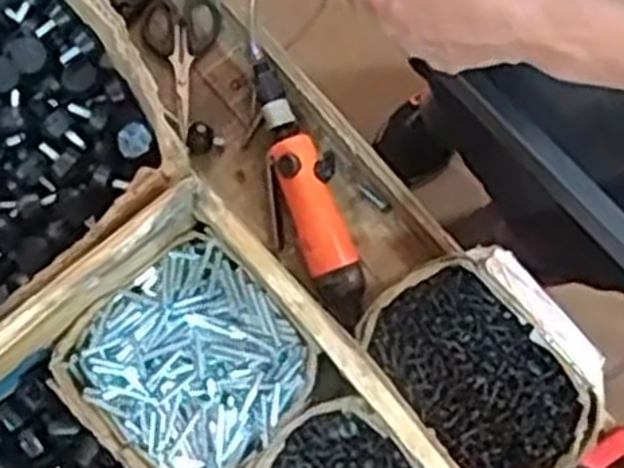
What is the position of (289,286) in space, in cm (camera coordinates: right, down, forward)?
(-1.4, 3.2, 60.3)

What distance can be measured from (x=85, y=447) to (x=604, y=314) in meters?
0.917

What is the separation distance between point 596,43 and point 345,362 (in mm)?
248

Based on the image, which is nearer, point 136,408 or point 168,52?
point 136,408

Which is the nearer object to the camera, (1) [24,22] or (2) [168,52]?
(1) [24,22]

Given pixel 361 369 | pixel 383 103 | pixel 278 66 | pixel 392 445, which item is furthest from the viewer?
pixel 383 103

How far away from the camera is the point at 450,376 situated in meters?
0.743

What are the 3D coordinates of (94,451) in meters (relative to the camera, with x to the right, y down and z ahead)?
(-0.159, 0.158, 0.723)

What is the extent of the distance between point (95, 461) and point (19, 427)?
6.1 centimetres

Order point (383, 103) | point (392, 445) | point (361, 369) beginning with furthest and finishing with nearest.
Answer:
point (383, 103)
point (392, 445)
point (361, 369)

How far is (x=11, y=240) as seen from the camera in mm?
715

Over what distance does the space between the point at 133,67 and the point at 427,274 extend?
266 mm

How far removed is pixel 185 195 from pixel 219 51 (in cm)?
27.8

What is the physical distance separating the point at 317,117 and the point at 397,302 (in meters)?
0.181

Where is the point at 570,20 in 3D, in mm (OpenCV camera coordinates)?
(121, -99, 444)

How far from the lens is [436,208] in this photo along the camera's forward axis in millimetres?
1428

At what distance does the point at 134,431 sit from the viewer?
696 millimetres

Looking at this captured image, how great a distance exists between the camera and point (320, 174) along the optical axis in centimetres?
79.2

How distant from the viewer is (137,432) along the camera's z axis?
69.5 centimetres

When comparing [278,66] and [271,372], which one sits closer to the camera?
[271,372]

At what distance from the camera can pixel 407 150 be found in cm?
145.5

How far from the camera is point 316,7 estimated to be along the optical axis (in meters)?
1.216

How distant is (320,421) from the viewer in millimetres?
674
